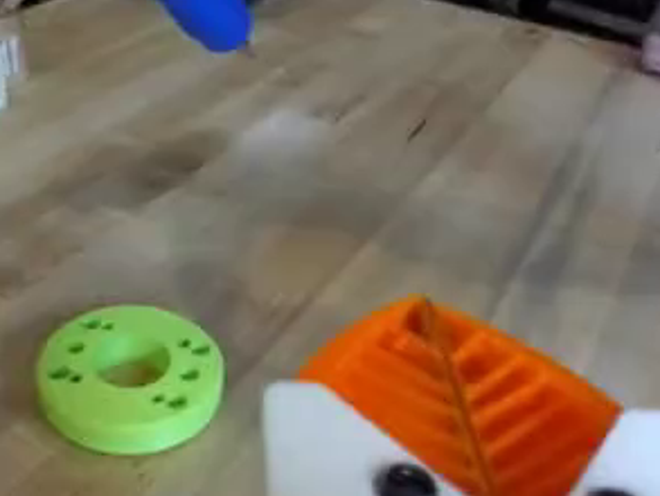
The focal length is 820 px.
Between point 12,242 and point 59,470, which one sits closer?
point 59,470

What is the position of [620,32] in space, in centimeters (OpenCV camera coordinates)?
(66.8, -49.8, 205.4)

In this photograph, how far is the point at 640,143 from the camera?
735mm

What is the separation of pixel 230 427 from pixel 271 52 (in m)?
0.505

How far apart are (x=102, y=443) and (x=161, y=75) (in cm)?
44.9

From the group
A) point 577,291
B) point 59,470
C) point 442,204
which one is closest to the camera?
point 59,470

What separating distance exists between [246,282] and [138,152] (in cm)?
17.9

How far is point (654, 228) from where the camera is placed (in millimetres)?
612

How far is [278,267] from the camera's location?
50.5 cm

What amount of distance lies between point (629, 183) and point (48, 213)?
436mm

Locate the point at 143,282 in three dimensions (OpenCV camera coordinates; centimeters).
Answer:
(-11.0, 2.0, 47.2)

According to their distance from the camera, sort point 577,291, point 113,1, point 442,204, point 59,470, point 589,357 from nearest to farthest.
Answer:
point 59,470, point 589,357, point 577,291, point 442,204, point 113,1

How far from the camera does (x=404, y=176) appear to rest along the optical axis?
628 mm

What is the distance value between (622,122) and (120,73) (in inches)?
17.54

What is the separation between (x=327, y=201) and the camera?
58.0 centimetres

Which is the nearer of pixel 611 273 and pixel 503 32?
pixel 611 273

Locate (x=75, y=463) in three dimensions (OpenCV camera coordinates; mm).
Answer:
(-114, 97, 354)

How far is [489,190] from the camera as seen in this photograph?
0.629 meters

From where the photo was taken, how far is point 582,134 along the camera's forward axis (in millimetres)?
734

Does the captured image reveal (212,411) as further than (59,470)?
Yes

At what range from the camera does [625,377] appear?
467mm

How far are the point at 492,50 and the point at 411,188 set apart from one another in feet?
1.100

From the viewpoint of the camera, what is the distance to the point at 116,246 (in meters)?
0.499
